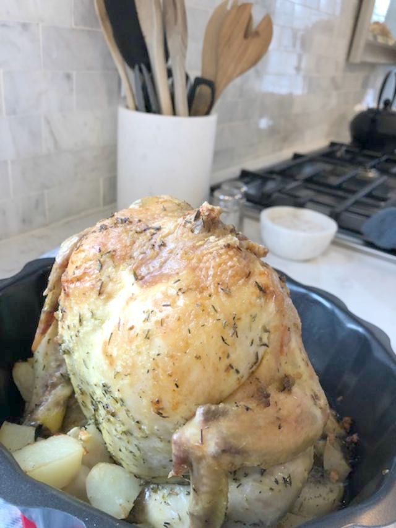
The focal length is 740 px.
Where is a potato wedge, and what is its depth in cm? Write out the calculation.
Location: (52, 460)
Endpoints: (17, 462), (81, 458)
Size in the image = sqrt((81 - 17)**2 + (462 - 458)**2) = 64 px
True size ~ 5.1 cm
Distance = focal length * true size / size in the image = 740 * 5.1 / 64 = 59.0 cm
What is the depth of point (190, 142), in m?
0.888
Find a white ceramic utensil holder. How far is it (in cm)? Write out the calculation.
Location: (164, 156)
Endpoints: (117, 160), (212, 153)
Size in the image = sqrt((212 - 117)**2 + (160 - 153)**2) = 95 px
True size ~ 11.5 cm
Distance = focal length * true size / size in the image = 740 * 11.5 / 95 = 89.6 cm
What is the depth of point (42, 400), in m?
0.642
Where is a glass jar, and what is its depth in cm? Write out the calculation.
Location: (229, 204)
Endpoints: (222, 186), (238, 230)
Size in the image = sqrt((238 - 222)**2 + (230 - 186)**2) = 47 px
True size ~ 6.1 cm
Distance = focal length * true size / size in the image = 740 * 6.1 / 47 = 96.0 cm
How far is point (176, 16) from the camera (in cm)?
84.4
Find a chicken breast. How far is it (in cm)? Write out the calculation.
Location: (187, 350)
Endpoints: (115, 216), (246, 463)
Size in the image = sqrt((246 - 115)**2 + (463 - 216)**2) = 280 px
True size ~ 21.7 cm
Distance = focal length * true size / size in the image = 740 * 21.7 / 280 = 57.4 cm
